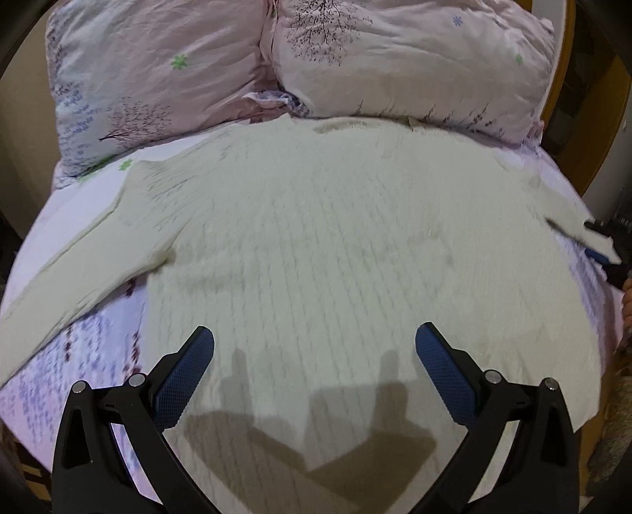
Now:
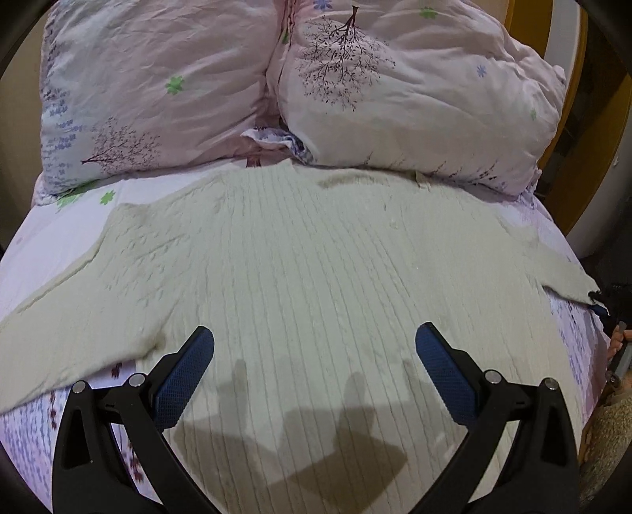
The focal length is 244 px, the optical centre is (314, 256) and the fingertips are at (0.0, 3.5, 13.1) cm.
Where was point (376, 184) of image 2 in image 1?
[369, 128]
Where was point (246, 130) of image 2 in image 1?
[247, 93]
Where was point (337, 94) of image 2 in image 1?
[322, 53]
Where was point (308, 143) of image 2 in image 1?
[303, 98]
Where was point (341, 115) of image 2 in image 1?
[329, 70]
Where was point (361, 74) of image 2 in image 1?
[342, 33]
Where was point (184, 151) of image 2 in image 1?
[193, 116]
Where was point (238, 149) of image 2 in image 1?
[242, 111]
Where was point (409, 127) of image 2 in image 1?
[393, 74]
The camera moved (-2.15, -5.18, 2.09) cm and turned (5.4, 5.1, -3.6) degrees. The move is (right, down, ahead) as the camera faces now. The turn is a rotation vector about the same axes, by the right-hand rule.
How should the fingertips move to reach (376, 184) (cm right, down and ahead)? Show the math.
Match in image 1: (369, 128)
Lens distortion: too large to triangulate
Depth by eye ≈ 30.2 cm
Right of the camera ≈ 8.1 cm
Down from the camera ≈ -9.5 cm
From the fingertips = (right, down, depth) − fingertips = (8.1, -9.5, 30.2) − (0.0, 3.5, 13.1) = (8.1, -13.0, 17.1) cm
Would closing now pinch that exact spot? no
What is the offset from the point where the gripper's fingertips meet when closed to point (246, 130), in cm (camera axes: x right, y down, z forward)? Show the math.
Match in image 1: (247, 93)
Lens distortion: too large to triangulate
Depth by eye ≈ 27.8 cm
Right of the camera ≈ -8.8 cm
Down from the camera ≈ -16.4 cm
From the fingertips = (right, down, depth) − fingertips = (-8.8, -16.4, 27.8) − (0.0, 3.5, 13.1) = (-8.8, -19.9, 14.7) cm
Would closing now pinch that exact spot? no
